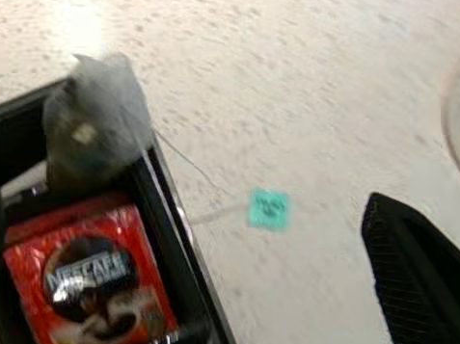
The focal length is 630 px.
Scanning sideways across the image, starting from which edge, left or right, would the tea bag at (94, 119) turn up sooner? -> left
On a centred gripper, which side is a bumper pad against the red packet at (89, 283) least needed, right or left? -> right
